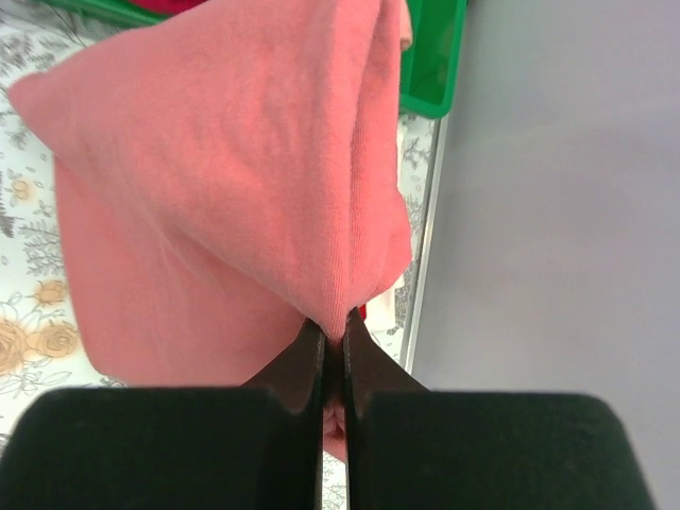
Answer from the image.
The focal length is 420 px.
Q1. Give me the range from the camera to the point at (443,32). Roughly is fine. Spell it out.
A1. Forty-one centimetres

Q2. Give me the range from the camera to the point at (66,311). Roughly is fine. Spell it out.
A2. Thirty-three centimetres

Q3. Give me the range from the camera to the point at (615,111). Roughly is fine. Spell it out.
A3. Thirty-three centimetres

Q4. Give me the range from the camera to the point at (50,270). Roughly is fine. Spell it out.
A4. Thirty-three centimetres

